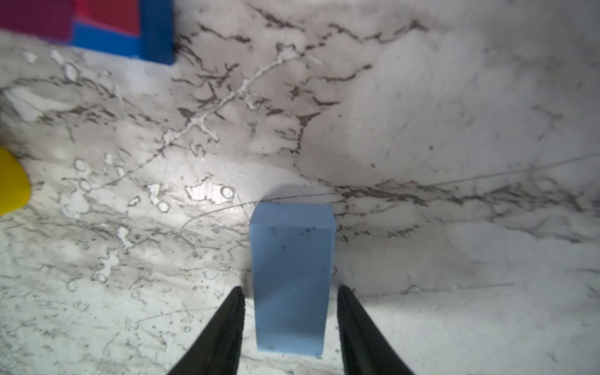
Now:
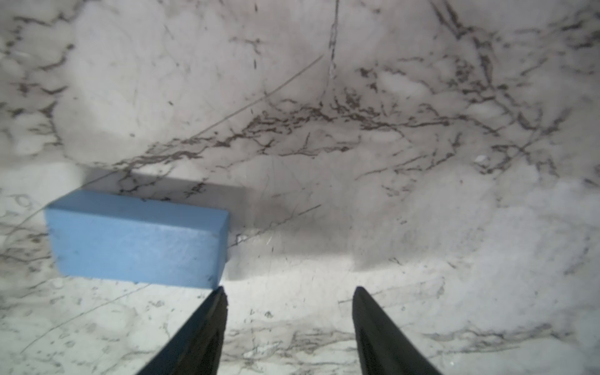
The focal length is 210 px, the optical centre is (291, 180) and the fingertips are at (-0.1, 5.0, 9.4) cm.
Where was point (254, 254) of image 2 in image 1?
[417, 307]
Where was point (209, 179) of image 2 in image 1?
[421, 227]
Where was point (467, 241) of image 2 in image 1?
out of view
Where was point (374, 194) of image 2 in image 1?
[575, 291]
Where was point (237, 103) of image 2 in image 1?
[497, 167]
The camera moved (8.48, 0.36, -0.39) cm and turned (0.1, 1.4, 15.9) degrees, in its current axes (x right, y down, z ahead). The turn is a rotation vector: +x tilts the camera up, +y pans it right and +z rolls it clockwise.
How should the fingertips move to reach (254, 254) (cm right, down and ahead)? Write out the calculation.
In image 1: (417, 307)
Lens distortion: small
Without the rotation = (417, 307) rotated by (-0.1, -1.4, -15.9) degrees = (440, 267)
Parallax in x = 440 - 254 = 186 px
Pixels from centre = 440 - 291 = 149 px
Depth = (focal length * move right - pixels from centre * move ahead) / parallax = (210 * 8.48 - 149 * (-0.39)) / 186 = (1780.8 - (-58.11)) / 186 = 1838.91 / 186 = 9.9 cm
Right of the camera: about -1.8 cm
Down from the camera: about 3.3 cm
Offset = (right, down, depth) - fingertips = (-1.8, 3.3, 9.9) - (-0.1, 5.0, 9.4) = (-1.7, -1.7, 0.5) cm
Would the fingertips close on that exact spot? maybe
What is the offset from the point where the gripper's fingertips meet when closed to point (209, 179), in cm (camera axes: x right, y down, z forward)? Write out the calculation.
In image 1: (421, 227)
Lens distortion: small
Without the rotation = (421, 227) rotated by (-0.1, -1.4, -15.9) degrees = (422, 191)
Parallax in x = 422 - 209 = 213 px
Pixels from centre = 422 - 291 = 131 px
Depth = (focal length * move right - pixels from centre * move ahead) / parallax = (210 * 8.48 - 131 * (-0.39)) / 213 = (1780.8 - (-51.09)) / 213 = 1831.89 / 213 = 8.6 cm
Right of the camera = (x - centre x) * depth / focal length = (209 - 291) * 8.6 / 210 = -3.4 cm
Down from the camera = (y - centre y) * depth / focal length = (179 - 180) * 8.6 / 210 = 0.0 cm
Offset = (right, down, depth) - fingertips = (-3.4, 0.0, 8.6) - (-0.1, 5.0, 9.4) = (-3.3, -5.0, -0.8) cm
Would the fingertips close on that exact spot? no
